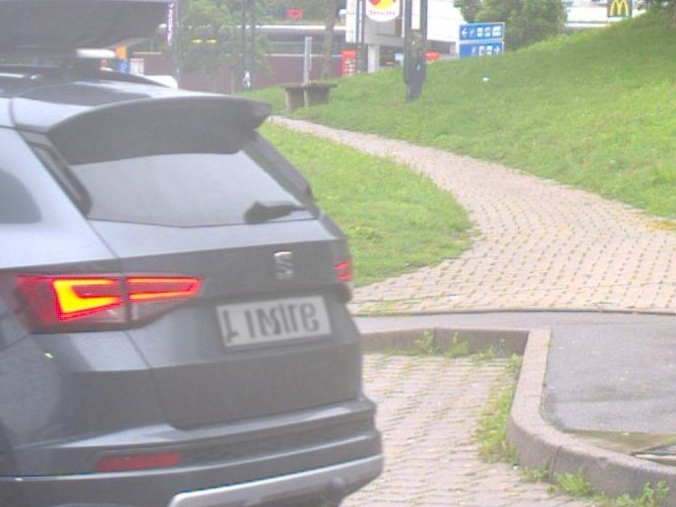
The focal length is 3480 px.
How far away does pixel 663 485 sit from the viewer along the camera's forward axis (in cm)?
1266

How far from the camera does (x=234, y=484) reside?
900 centimetres

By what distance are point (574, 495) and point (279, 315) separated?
4.04m

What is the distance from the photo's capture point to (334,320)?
370 inches

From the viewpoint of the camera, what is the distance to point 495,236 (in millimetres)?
25661

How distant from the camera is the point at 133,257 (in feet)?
29.9

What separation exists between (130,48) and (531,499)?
160 inches

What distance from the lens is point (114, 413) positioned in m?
8.93

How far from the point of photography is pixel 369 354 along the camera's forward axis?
9.52m

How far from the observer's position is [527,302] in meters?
21.7

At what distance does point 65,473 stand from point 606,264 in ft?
49.2

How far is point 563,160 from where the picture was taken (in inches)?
1381

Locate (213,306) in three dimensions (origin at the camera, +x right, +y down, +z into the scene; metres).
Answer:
(-0.32, 0.14, 9.05)

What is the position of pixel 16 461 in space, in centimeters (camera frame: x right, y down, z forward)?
(-83, 54, 905)

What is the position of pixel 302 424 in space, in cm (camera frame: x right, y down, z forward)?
(-9, 45, 927)

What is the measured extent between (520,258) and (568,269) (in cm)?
95
